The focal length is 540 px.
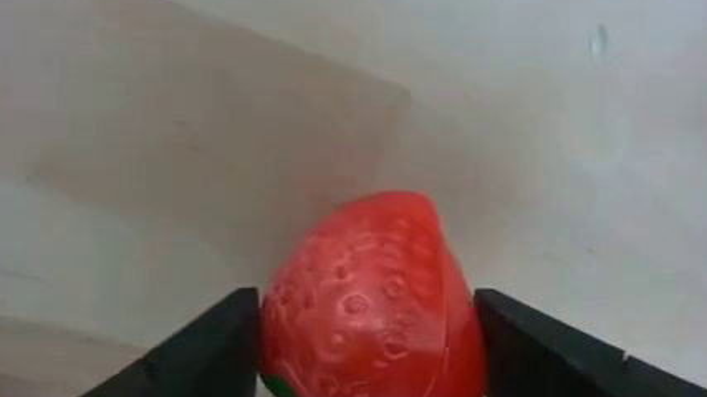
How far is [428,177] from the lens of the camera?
11.6 centimetres

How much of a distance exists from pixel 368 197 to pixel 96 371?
7.3 cm

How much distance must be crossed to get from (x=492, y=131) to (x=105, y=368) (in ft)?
0.33

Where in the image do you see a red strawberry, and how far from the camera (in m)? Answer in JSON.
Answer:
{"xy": [371, 336], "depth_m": 0.085}

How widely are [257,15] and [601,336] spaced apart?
0.11 m

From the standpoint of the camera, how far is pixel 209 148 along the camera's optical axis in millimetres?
108

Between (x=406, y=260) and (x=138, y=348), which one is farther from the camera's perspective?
(x=138, y=348)

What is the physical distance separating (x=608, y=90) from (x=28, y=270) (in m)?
0.13

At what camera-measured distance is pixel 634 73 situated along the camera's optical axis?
0.381 feet

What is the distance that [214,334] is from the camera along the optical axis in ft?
0.27

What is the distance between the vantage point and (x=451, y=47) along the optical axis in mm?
109

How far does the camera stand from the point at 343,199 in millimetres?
115

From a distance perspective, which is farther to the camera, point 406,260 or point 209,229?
point 209,229

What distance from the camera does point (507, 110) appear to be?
0.11 meters

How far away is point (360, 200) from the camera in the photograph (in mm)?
106

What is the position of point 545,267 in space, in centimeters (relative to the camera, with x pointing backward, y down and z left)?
(-12.6, 1.6, -4.4)

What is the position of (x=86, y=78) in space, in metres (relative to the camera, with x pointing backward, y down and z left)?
(-0.101, -0.023, 0.050)

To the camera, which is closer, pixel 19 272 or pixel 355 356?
pixel 355 356
